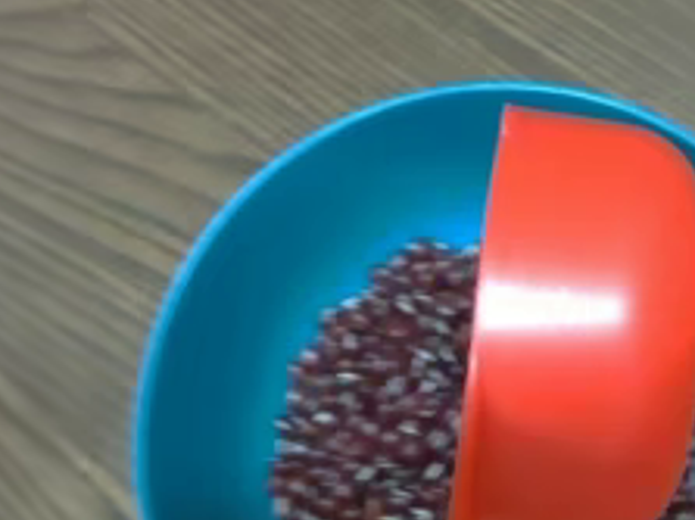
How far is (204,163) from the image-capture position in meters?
0.38

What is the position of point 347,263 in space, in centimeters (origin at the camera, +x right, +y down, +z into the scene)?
(0.1, 0.1, 29.6)

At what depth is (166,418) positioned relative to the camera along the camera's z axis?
0.819ft

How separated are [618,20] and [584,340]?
27.7cm

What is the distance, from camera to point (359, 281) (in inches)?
11.78

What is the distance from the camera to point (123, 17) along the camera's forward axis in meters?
0.41

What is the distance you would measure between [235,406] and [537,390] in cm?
17.5

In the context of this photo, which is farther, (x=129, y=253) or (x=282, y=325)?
(x=129, y=253)

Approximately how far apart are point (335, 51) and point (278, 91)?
1.00 inches

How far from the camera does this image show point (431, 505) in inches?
10.46

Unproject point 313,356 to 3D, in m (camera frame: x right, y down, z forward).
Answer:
(-0.009, 0.028, 0.294)

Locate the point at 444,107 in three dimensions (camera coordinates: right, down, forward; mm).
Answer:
(25, -38, 256)

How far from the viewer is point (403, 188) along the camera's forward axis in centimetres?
28.3

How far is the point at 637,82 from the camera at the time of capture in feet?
1.16

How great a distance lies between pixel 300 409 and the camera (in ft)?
0.95

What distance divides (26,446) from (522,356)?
10.97 inches

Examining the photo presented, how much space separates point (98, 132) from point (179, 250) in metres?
0.06

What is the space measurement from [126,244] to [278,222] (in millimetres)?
120

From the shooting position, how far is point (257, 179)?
25.5 cm
